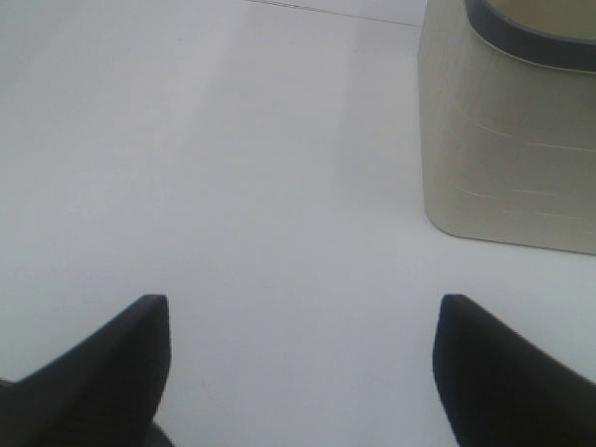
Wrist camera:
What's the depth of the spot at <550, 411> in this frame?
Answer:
73 millimeters.
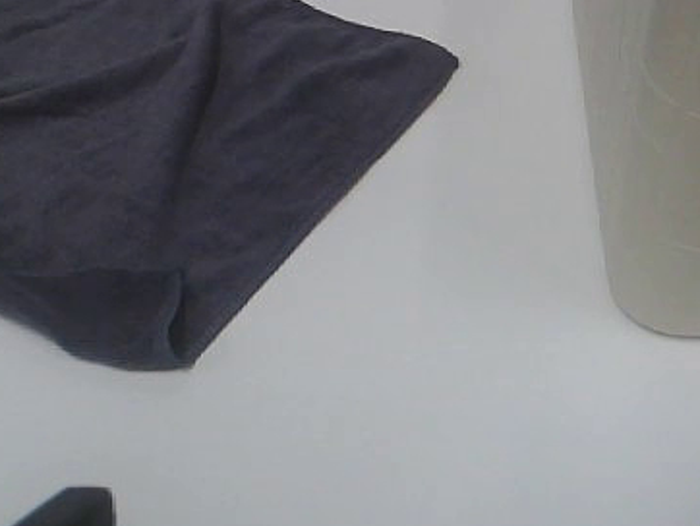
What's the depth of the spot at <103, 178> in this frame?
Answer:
526 millimeters.
